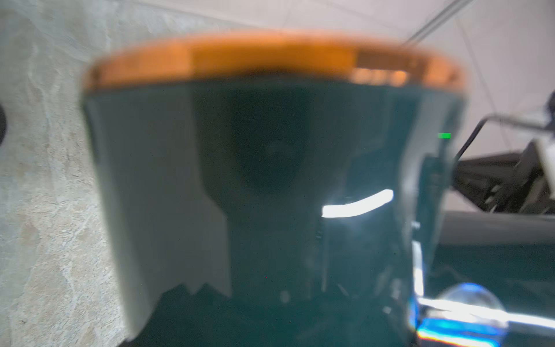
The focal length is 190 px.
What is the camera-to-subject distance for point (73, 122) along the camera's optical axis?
244 mm

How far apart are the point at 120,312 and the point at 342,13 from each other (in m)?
0.698

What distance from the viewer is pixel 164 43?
0.982 ft

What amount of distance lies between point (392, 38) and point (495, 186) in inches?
21.16

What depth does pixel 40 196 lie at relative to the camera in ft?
0.714

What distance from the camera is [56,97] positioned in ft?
0.791

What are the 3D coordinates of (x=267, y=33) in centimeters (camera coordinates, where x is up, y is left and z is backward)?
(29.4, 0.5, -41.2)

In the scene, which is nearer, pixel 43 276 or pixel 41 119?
pixel 43 276

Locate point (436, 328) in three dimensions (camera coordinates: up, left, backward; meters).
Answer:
(-0.056, -0.068, -0.078)

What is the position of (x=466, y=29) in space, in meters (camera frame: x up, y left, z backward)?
(0.411, -0.568, -0.561)

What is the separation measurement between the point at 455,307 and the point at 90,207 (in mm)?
332

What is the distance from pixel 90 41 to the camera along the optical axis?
270mm

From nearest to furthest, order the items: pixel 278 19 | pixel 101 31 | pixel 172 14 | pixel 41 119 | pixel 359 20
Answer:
pixel 41 119
pixel 101 31
pixel 172 14
pixel 278 19
pixel 359 20

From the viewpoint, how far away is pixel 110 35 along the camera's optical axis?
283mm

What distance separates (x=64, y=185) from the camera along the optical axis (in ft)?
0.749

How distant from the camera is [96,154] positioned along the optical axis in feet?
0.768

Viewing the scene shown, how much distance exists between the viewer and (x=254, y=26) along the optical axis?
40.9cm

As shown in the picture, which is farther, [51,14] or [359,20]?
[359,20]

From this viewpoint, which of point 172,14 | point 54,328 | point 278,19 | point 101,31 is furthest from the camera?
point 278,19

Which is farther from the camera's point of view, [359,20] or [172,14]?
[359,20]

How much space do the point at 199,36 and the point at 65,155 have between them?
0.852 ft

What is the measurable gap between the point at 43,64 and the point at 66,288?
0.257 m

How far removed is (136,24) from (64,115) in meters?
0.172
